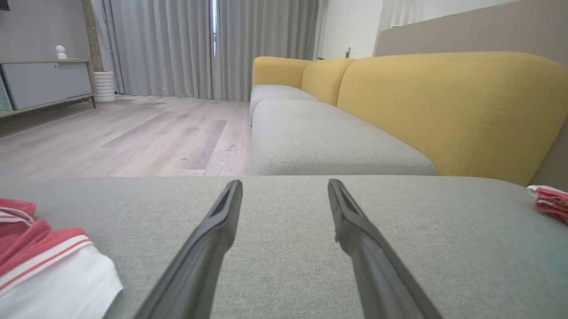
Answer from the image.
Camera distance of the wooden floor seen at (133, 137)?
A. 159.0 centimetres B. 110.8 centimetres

A. 159.0 centimetres

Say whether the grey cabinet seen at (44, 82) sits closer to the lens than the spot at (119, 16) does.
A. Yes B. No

A. Yes

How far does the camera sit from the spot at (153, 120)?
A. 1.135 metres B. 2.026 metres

B. 2.026 metres

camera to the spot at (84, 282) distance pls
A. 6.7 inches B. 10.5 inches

A. 6.7 inches

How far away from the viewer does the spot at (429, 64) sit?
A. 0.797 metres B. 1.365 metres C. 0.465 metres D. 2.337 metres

A. 0.797 metres

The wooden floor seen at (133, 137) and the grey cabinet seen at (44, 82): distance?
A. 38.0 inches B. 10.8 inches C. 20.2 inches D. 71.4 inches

A. 38.0 inches

